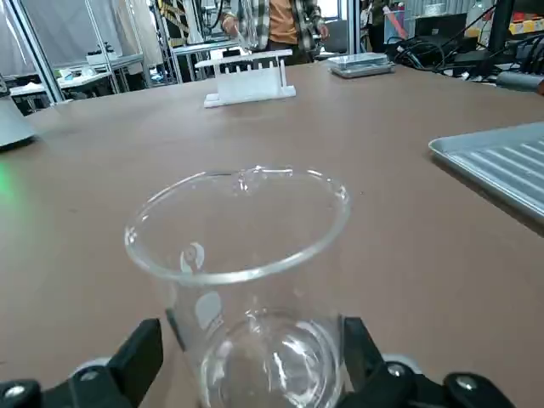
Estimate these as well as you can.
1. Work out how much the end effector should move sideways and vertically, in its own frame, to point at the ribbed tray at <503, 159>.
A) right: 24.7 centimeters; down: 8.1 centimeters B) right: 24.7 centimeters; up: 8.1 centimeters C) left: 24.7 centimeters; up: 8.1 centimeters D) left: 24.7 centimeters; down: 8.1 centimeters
B
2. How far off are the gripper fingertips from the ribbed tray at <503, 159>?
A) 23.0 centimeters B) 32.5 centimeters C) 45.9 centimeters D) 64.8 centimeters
B
